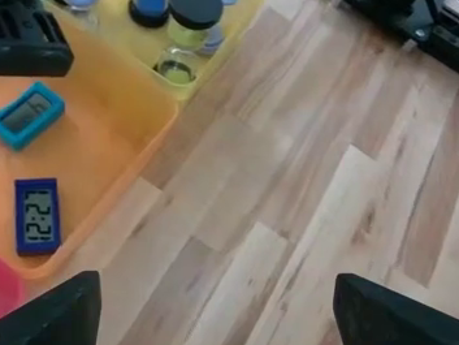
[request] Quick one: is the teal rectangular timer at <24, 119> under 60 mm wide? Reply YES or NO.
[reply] YES
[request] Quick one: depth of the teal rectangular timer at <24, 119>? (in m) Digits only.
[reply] 0.37
